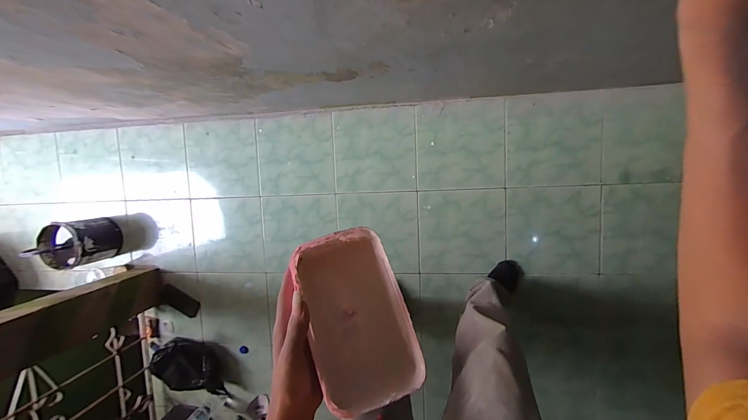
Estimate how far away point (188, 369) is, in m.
1.248
